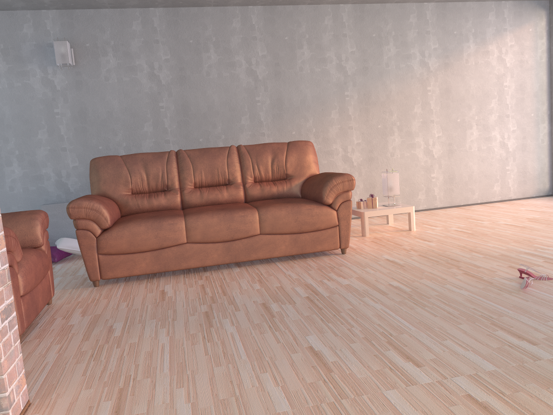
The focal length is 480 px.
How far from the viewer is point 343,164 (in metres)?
5.63

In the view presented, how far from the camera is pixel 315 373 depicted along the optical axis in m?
1.87

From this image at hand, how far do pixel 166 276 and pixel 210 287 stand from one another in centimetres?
56

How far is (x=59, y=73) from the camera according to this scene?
488 cm

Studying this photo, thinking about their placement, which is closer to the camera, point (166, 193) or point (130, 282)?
point (130, 282)

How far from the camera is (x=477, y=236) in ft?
13.6

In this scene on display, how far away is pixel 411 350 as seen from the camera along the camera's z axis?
6.55ft

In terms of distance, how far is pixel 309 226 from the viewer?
12.3ft

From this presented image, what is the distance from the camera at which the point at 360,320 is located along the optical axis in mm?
2389

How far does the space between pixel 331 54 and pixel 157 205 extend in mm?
2765

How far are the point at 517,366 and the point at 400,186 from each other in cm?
415

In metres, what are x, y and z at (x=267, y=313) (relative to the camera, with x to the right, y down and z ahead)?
(-0.05, 0.58, 2.61)

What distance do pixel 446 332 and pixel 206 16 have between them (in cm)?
424

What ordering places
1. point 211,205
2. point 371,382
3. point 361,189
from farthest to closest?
point 361,189 > point 211,205 > point 371,382

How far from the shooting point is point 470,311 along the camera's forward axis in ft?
7.84

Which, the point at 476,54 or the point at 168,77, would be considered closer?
the point at 168,77

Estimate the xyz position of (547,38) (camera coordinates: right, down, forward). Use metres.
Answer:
(3.42, -2.14, 6.05)

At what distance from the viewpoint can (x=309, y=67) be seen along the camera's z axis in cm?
543

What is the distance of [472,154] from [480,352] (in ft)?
14.9

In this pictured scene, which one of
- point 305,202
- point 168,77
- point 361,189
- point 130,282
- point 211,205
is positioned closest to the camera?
point 130,282

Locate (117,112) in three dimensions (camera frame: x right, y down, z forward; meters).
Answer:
(-1.67, -1.00, 5.04)

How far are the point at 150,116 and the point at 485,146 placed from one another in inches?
160

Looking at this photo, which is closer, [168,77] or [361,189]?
[168,77]
